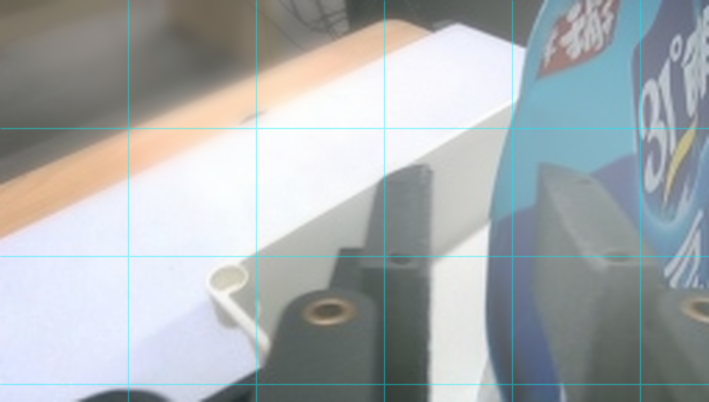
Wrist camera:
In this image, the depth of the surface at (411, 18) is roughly one hundred fifty-eight centimetres.
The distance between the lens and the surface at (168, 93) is one hundred seventy-nine centimetres.
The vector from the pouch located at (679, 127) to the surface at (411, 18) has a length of one hundred fifty centimetres.
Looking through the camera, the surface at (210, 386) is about thirty-three centimetres away.
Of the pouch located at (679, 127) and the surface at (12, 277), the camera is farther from the surface at (12, 277).
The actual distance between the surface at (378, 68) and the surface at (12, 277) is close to thirty-five centimetres.
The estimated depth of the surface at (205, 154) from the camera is fifty centimetres.
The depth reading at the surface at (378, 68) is fifty-nine centimetres.
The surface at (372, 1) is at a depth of one hundred fifty-two centimetres.
